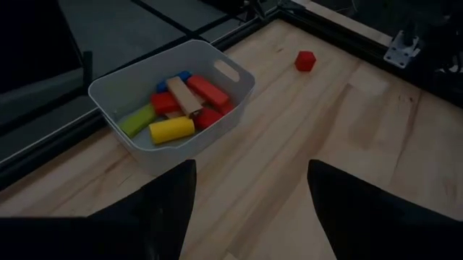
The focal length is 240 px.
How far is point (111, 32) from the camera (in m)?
1.918
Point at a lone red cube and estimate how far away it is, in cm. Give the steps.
Pixel: (305, 61)
Edge pixels: (305, 50), (305, 71)
Apparent size = 71 - 50 = 21 px
Actual size: about 4.4 cm
Depth = focal length * actual size / apparent size = 240 * 4.4 / 21 = 50.3 cm
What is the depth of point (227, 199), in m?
0.311
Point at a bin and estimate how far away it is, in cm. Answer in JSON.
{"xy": [239, 82], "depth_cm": 36.5}
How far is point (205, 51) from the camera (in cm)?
38.2
